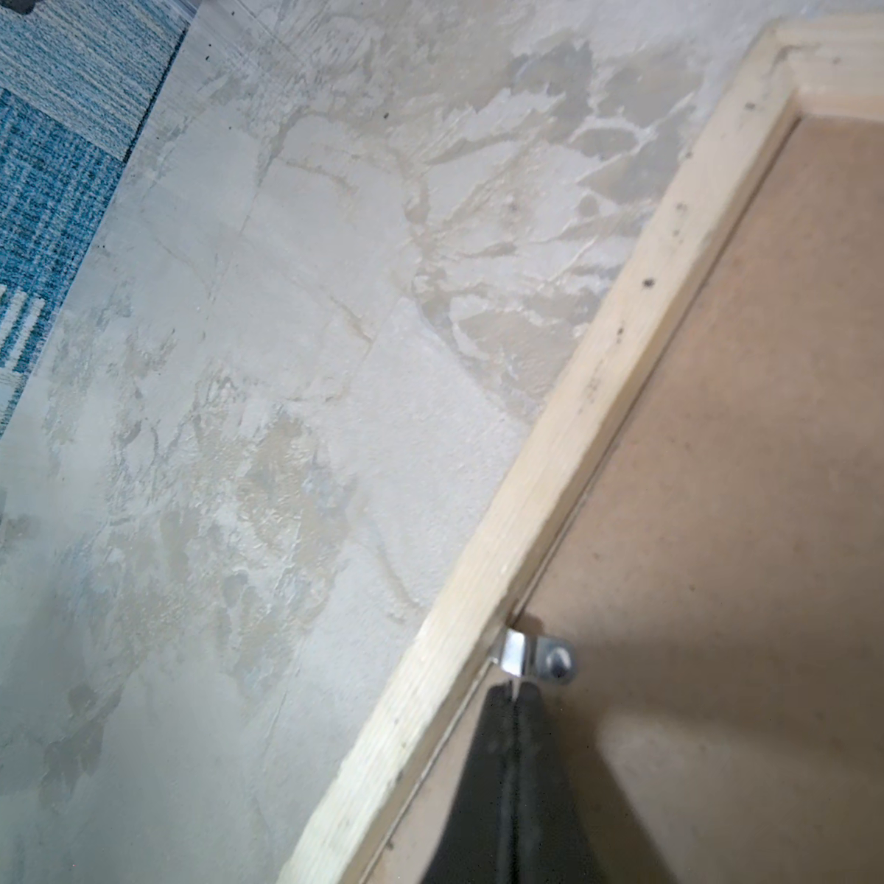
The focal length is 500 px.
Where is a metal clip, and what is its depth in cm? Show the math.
Location: (536, 658)
Endpoints: (495, 649), (575, 664)
Size in pixels = sqrt((575 - 495)**2 + (664 - 649)**2) = 81 px
Physical size ~ 1.7 cm
Distance = focal length * physical size / size in pixels = 500 * 1.7 / 81 = 10.5 cm
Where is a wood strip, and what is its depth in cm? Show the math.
Location: (737, 145)
Endpoints: (519, 455), (581, 491)
Size in pixels = sqrt((581 - 519)**2 + (491 - 455)**2) = 72 px
Physical size ~ 1.5 cm
Distance = focal length * physical size / size in pixels = 500 * 1.5 / 72 = 10.4 cm
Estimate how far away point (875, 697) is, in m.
0.073
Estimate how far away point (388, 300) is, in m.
0.175
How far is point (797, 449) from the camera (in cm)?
8.5
